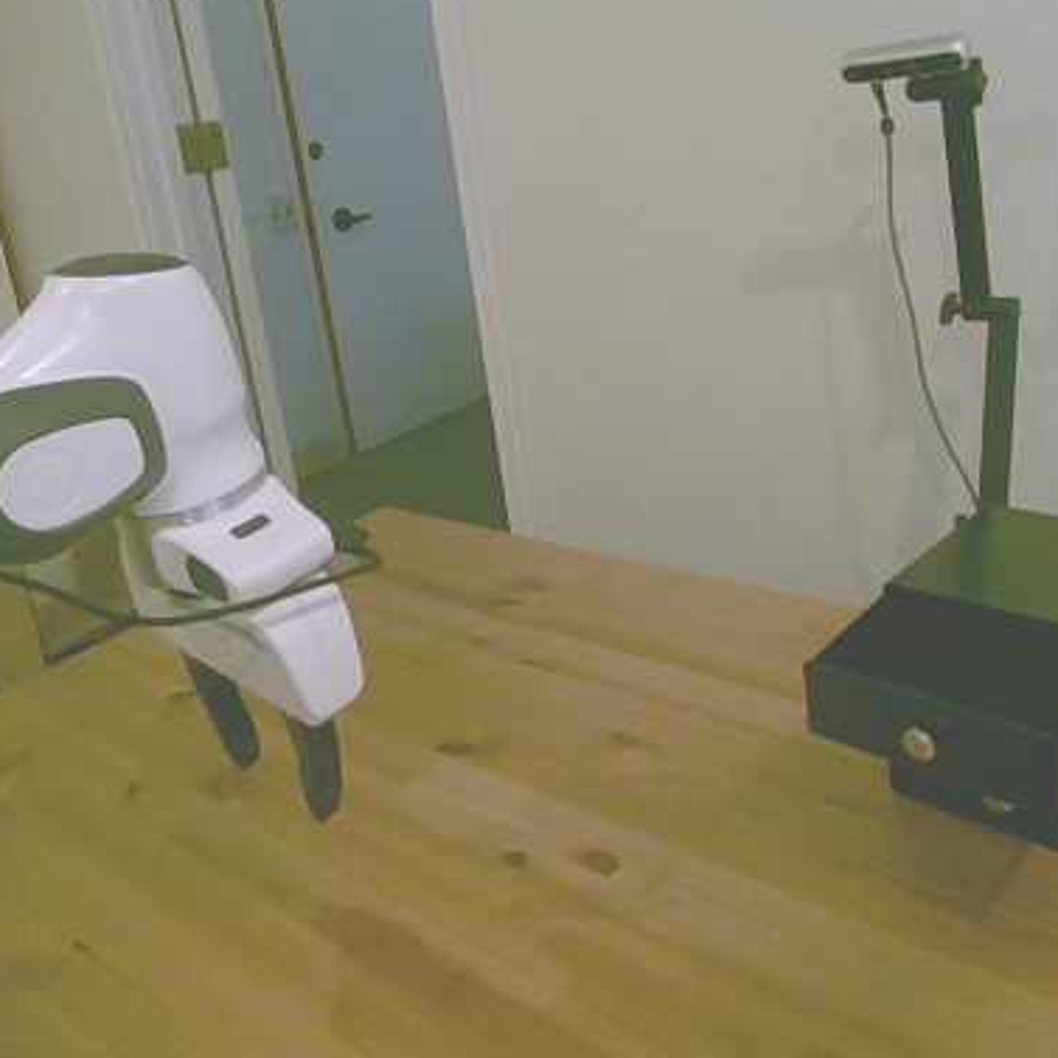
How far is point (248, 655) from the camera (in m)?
0.620
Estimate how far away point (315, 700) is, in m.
0.586
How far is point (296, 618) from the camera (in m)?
0.579
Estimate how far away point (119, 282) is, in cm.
54.9
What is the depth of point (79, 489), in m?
0.522
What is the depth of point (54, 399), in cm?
51.4
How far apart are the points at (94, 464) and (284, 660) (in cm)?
14.1
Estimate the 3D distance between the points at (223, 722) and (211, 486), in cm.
20.4
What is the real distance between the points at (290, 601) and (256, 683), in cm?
7.6
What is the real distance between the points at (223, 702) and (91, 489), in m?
0.239
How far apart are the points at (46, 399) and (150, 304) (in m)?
0.071
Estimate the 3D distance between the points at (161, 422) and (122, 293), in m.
0.067
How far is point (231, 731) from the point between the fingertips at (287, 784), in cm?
5.1
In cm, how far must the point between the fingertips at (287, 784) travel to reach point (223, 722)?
5.7
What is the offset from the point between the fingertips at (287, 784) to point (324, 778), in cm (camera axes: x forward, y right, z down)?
-4.6, 3.3, -2.0
